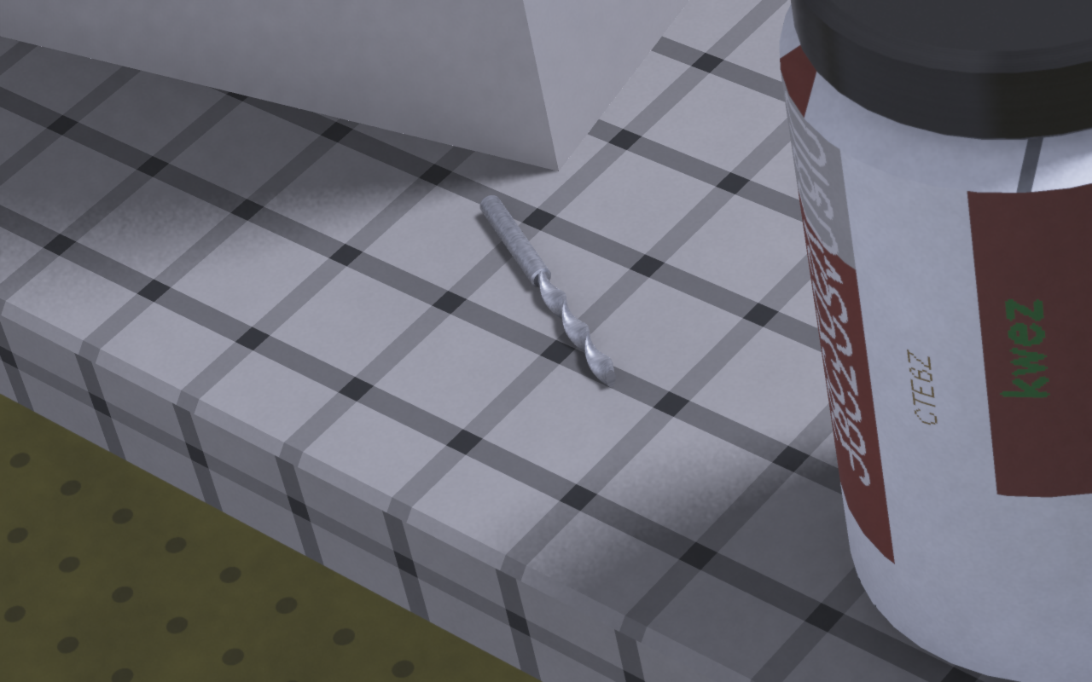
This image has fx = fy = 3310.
Between the surface at (595, 326) and the surface at (208, 540), the more distant from the lens is the surface at (208, 540).
The surface at (1088, 302) and the surface at (1077, 2) sit about 0.043m from each other.
Of the surface at (1088, 302) and the surface at (845, 508), the more remote from the camera is the surface at (845, 508).
The surface at (1083, 588) sits 0.486m from the camera.
From the lens, the surface at (1059, 361) is about 0.454m away.
